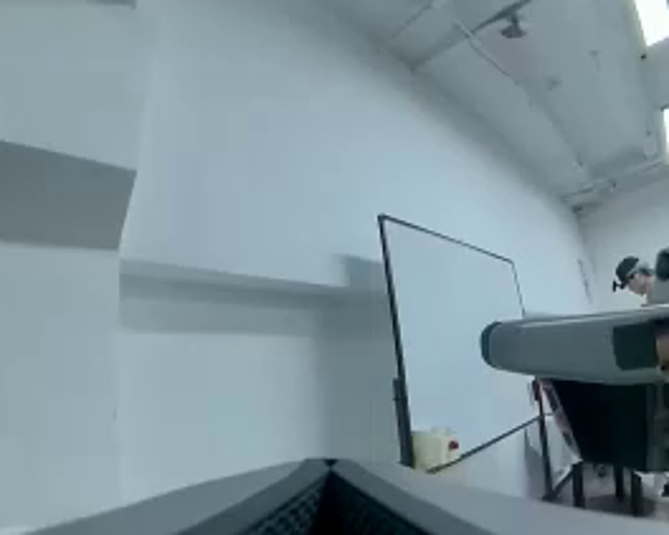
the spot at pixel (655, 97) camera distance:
9 ft
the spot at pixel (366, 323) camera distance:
5 ft
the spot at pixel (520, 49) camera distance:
8 ft
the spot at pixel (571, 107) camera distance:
9 ft
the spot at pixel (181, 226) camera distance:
3 ft
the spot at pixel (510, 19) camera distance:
6 ft
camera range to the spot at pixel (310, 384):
4 ft
